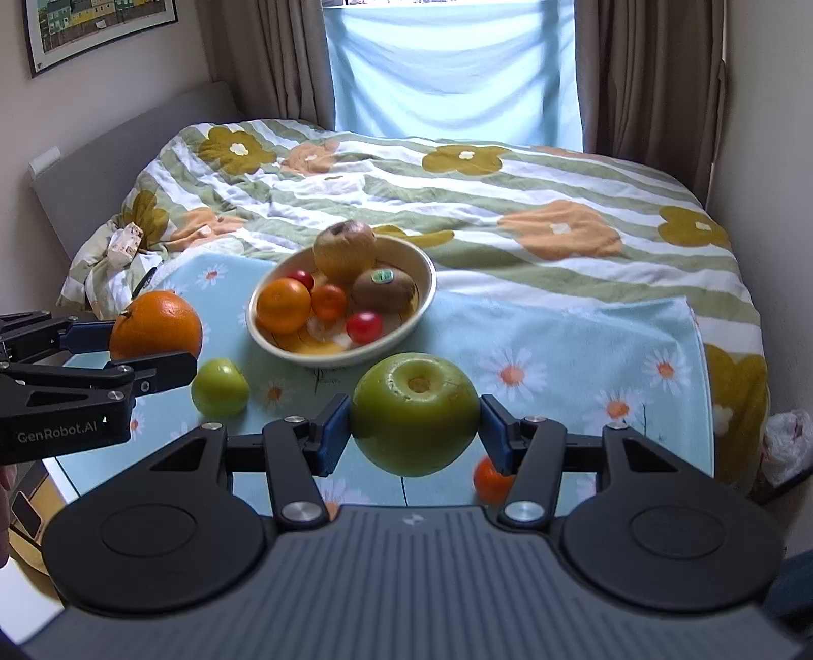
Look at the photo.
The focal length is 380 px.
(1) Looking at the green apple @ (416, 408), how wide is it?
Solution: about 4.3 centimetres
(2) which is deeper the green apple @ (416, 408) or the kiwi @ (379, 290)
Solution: the kiwi
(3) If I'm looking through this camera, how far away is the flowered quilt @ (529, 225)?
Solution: about 81.9 centimetres
